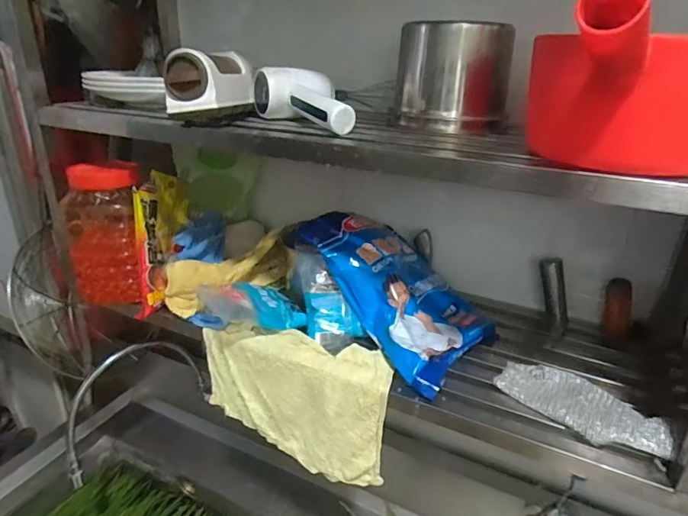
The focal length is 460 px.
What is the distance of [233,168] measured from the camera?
902 mm

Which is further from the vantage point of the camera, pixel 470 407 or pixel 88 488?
pixel 88 488

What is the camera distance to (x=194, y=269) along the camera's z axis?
734 millimetres

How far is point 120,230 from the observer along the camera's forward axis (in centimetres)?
71.7

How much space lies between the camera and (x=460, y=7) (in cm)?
78.6

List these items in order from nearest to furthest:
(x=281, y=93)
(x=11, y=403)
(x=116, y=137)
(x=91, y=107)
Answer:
(x=281, y=93), (x=91, y=107), (x=116, y=137), (x=11, y=403)

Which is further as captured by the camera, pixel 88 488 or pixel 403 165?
pixel 88 488

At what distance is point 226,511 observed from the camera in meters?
1.00

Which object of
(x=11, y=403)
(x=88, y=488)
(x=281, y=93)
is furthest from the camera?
(x=11, y=403)

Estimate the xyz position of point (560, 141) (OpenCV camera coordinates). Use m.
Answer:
(0.186, -0.100, 0.395)

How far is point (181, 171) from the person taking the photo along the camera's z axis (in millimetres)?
914

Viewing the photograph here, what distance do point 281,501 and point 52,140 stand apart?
0.84m

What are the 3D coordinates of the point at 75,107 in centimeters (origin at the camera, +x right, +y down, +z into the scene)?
(-46.1, -25.8, 78.8)

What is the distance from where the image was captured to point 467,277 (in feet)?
3.25

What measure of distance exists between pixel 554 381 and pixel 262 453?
94.4cm

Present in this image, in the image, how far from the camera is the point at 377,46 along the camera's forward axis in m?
0.82

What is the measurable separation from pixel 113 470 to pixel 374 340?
0.84 meters

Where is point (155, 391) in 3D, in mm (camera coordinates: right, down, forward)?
(-510, 361, 1246)

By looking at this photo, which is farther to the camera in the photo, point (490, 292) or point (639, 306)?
point (490, 292)

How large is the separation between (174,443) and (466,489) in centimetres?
67.3

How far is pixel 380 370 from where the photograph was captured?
1.940ft

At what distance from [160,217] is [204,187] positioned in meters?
0.16

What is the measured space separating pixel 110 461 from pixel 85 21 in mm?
962
